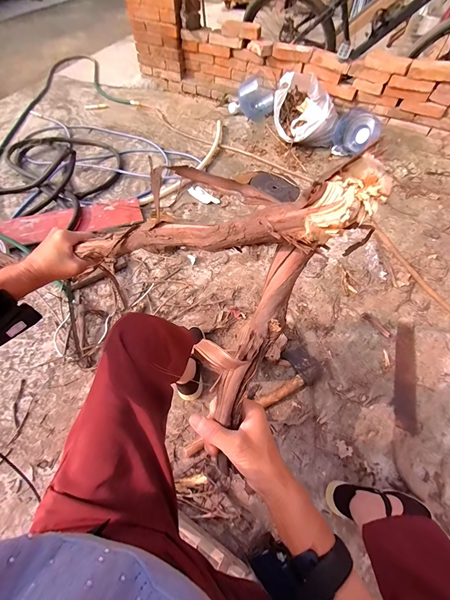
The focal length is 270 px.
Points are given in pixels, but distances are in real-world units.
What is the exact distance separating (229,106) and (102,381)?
2074mm

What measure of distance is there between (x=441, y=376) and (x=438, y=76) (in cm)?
159.9

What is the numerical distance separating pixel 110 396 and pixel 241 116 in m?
2.100

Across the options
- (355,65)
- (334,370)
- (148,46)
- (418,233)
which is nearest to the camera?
(334,370)

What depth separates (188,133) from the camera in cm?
181.4

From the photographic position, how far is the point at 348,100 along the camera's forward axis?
167.6 cm

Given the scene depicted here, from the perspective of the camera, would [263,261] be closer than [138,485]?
No

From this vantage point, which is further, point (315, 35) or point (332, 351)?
point (315, 35)

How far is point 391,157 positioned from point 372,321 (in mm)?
1160

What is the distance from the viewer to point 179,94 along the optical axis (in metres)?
2.098

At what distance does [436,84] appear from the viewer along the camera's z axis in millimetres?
1473

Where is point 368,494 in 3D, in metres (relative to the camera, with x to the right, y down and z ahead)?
(0.348, 0.472, 0.660)

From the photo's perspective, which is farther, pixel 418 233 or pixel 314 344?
pixel 418 233

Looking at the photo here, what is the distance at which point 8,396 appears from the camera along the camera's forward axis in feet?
2.823

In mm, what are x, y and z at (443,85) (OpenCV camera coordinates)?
(1173, -1153, 1460)

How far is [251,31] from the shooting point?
169.2cm

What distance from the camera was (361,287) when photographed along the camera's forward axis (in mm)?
1103

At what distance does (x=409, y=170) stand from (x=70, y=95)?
2.465 meters

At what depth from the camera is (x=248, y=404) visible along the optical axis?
0.308 meters

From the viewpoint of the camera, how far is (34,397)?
864 millimetres

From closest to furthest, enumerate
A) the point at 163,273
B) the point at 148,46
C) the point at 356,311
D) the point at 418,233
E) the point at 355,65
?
1. the point at 356,311
2. the point at 163,273
3. the point at 418,233
4. the point at 355,65
5. the point at 148,46

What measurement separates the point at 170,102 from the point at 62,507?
2.390 meters

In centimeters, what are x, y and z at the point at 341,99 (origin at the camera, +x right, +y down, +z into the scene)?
(72.6, -124.5, 168.8)
